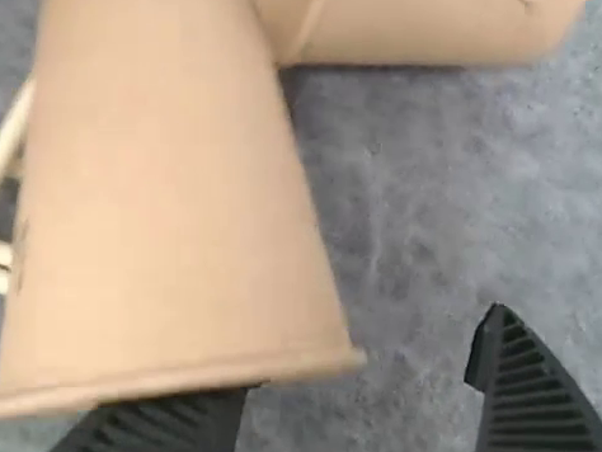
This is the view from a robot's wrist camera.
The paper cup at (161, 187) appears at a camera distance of 0.100 m.
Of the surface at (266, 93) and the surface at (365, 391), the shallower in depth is the surface at (266, 93).
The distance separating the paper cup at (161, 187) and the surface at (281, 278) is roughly 0.026 m.
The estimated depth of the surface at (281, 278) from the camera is 0.101 m.
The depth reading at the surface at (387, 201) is 0.180 m.
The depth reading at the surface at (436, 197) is 0.185 m.
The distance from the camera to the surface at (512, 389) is 0.101 m.
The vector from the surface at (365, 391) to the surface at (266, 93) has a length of 0.092 m.
